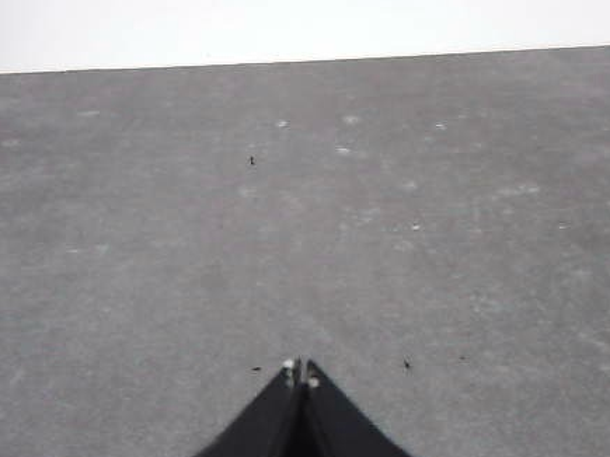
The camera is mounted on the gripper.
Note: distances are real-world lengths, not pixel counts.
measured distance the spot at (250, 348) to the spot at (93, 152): 291 millimetres
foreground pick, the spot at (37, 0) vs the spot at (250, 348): the spot at (250, 348)
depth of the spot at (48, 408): 287 millimetres
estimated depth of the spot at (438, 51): 769 millimetres
